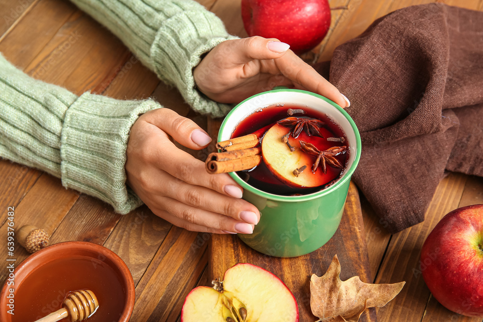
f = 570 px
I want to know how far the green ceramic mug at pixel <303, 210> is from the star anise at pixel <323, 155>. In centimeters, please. 4.1 cm
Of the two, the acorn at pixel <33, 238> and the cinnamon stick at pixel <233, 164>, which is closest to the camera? the cinnamon stick
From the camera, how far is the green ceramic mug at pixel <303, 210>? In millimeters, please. 358 mm
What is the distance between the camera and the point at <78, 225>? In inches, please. 17.5 in
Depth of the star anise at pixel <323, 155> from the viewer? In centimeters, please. 37.4 cm
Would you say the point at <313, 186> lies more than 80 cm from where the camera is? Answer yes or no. no
